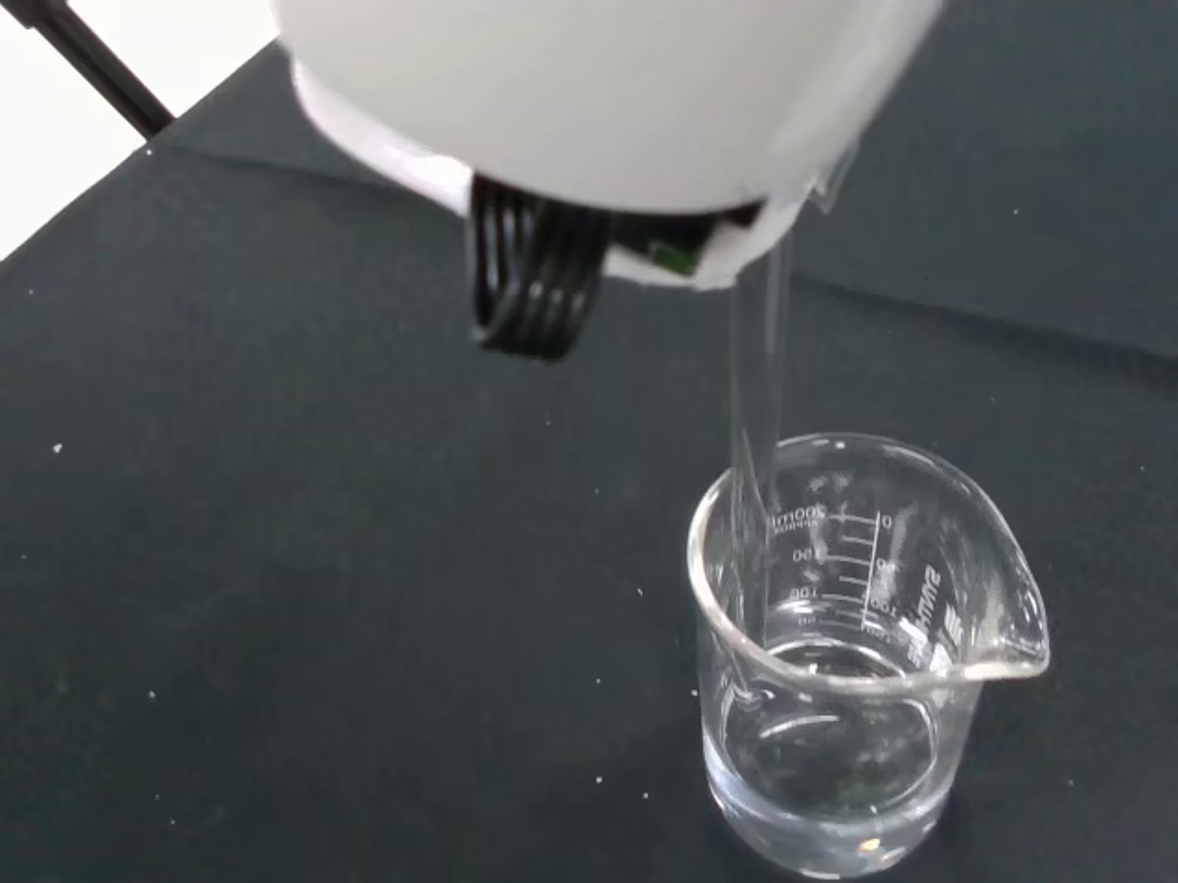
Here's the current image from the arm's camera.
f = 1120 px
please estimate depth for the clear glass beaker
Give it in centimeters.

The camera's distance to the clear glass beaker comes out to 29.9 cm.

